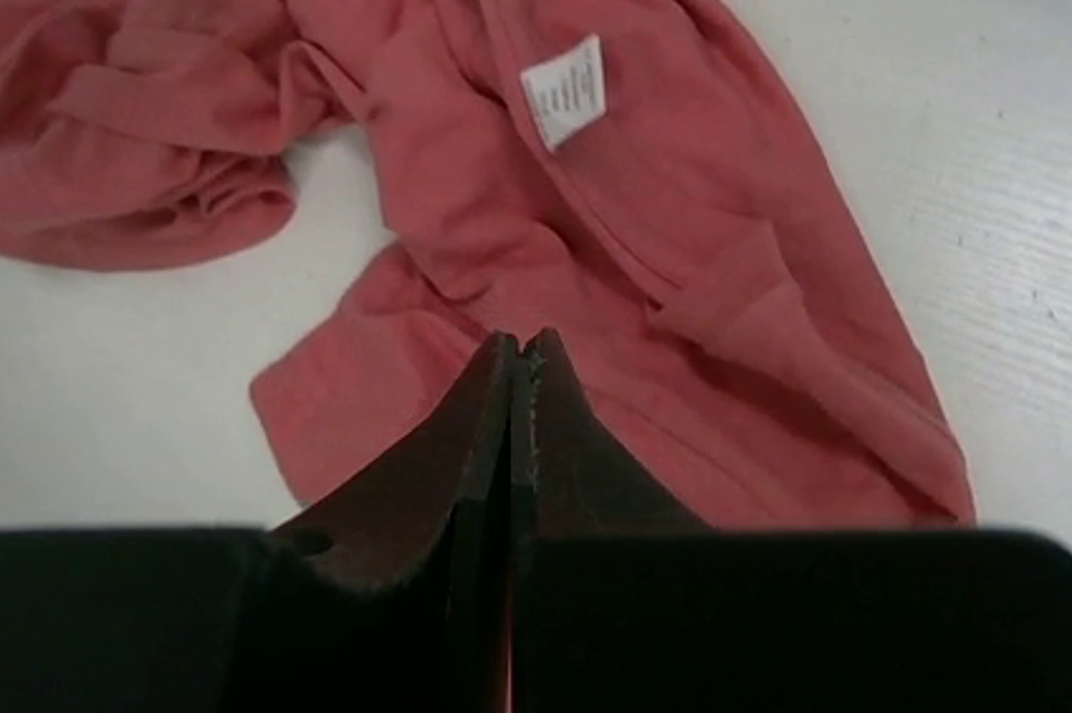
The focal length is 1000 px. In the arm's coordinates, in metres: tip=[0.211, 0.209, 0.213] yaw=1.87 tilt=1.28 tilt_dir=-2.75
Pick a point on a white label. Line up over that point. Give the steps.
White label: at (567, 84)
Spot straight below the gripper: (724, 501)
Offset right in the picture ≈ -0.026 m
Offset up in the picture ≈ 0.113 m
Picture right, in the arm's axes = (cos(yaw), sin(yaw)) = (cos(1.87), sin(1.87)) = (-0.295, 0.956)
Picture up, in the arm's axes = (-sin(yaw), cos(yaw)) = (-0.956, -0.295)
Move = offset right × picture right + offset up × picture up = -0.026 × (-0.295, 0.956) + 0.113 × (-0.956, -0.295) = (-0.100, -0.058) m
Goal = tip + move = (0.211, 0.209) + (-0.100, -0.058) = (0.111, 0.151) m
Distance to move = √((-0.100)² + (-0.058)²) = 0.116 m
Lined up already (within 0.02 m)? 0.116 ≥ 0.02, so no
